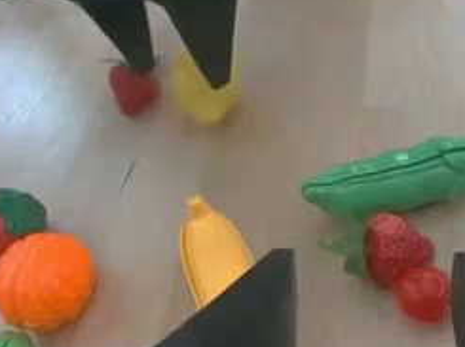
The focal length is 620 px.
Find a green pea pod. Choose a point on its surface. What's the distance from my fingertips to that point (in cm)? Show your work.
Where the fingertips would meet: pixel (376, 299), depth ≈ 10.9 cm
Green pea pod: pixel (403, 179), depth ≈ 30.4 cm
Ahead = object depth - fingertip depth = 30.4 - 10.9 = 19.5 cm
Right of the fingertips ≈ 3.2 cm
Down from the fingertips ≈ -2.6 cm
Straight-line distance = √(ahead² + right² + down²) = √(19.5² + 3.2² + (-2.6)²) = 19.9 cm
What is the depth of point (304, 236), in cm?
32.9
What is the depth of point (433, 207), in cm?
32.1
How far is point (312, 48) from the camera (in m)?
0.424
